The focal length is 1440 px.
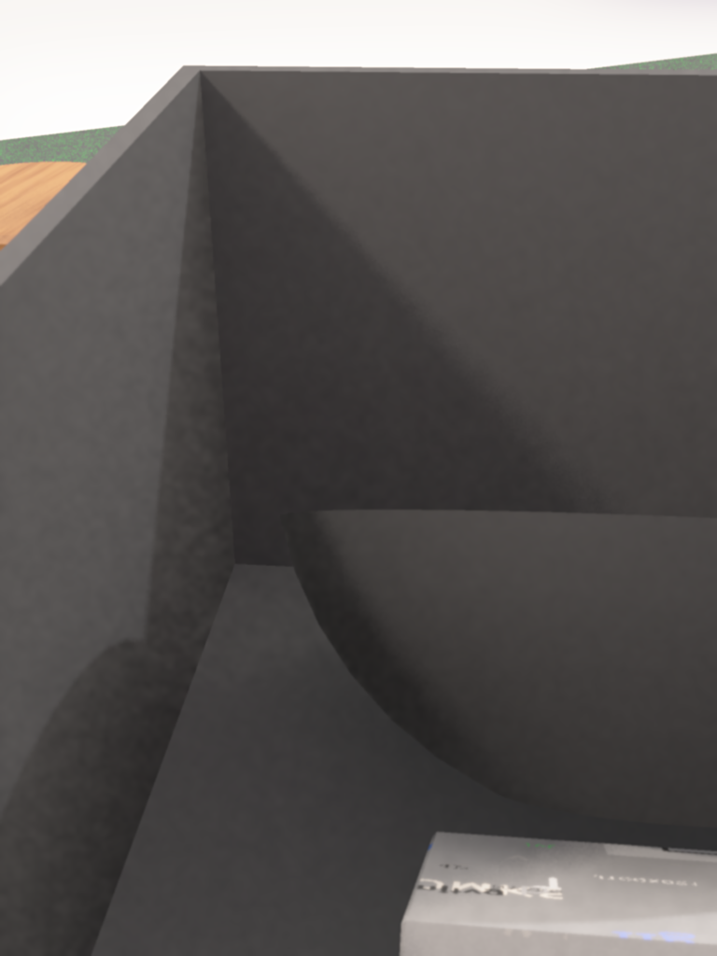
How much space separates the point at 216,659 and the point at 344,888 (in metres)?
0.105

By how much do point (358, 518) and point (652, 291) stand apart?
16.9 cm

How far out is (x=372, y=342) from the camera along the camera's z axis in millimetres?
447

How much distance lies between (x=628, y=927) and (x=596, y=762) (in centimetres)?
5.1

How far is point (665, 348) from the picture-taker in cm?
43.6

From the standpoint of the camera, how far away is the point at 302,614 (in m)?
0.465

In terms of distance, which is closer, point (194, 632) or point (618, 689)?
point (618, 689)

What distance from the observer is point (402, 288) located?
1.433ft

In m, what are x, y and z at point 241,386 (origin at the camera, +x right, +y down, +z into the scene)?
(-0.037, -0.029, 0.460)

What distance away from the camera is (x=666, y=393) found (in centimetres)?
44.3

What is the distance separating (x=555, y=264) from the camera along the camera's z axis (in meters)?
0.427

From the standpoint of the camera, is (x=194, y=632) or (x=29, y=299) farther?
(x=194, y=632)

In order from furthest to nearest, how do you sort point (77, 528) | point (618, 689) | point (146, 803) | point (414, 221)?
point (414, 221) → point (146, 803) → point (77, 528) → point (618, 689)

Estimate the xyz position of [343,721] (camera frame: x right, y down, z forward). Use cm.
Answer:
(-0.4, 7.0, 41.7)

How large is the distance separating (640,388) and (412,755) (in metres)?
0.134

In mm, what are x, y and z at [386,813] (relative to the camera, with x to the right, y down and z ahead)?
(8, 89, 382)

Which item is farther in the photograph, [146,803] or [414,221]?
[414,221]

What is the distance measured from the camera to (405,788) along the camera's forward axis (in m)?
0.391

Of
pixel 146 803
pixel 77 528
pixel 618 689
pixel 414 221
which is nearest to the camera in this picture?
pixel 618 689

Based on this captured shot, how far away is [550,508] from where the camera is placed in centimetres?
46.7

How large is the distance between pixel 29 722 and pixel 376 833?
0.119m

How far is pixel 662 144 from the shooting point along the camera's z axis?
0.407 meters

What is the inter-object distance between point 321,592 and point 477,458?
14.9 cm
